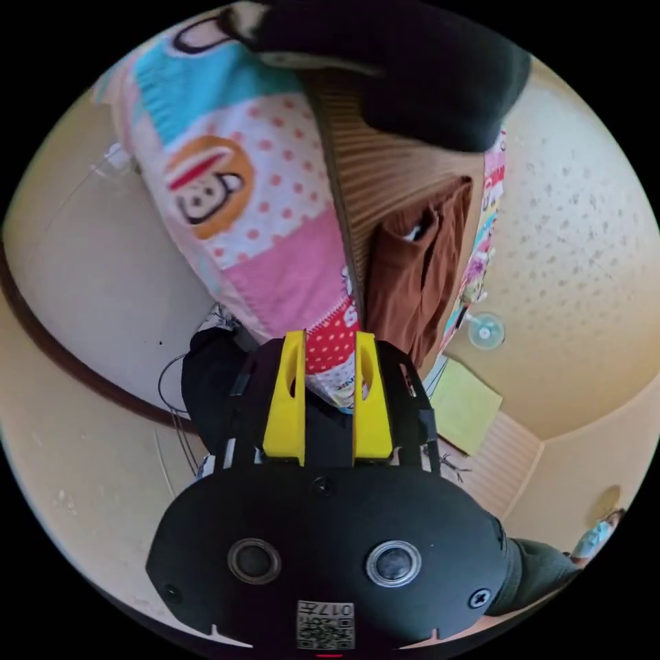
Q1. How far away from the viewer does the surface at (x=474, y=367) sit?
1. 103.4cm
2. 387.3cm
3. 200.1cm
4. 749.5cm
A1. 3.

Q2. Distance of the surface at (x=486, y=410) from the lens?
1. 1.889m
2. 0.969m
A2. 1.

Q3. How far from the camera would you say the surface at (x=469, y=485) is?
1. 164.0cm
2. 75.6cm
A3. 1.

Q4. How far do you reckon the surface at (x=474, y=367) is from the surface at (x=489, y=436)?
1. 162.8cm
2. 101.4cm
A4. 2.

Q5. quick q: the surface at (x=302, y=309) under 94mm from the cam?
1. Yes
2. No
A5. 2.

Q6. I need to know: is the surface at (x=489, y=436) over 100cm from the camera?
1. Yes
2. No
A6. 1.

